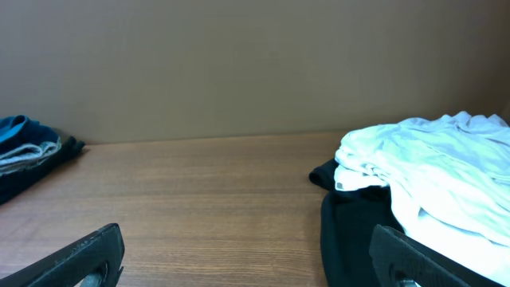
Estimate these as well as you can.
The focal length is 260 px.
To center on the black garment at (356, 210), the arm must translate right.
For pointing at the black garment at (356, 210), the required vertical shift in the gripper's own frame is down.
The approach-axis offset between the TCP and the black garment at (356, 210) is 0.197 meters.
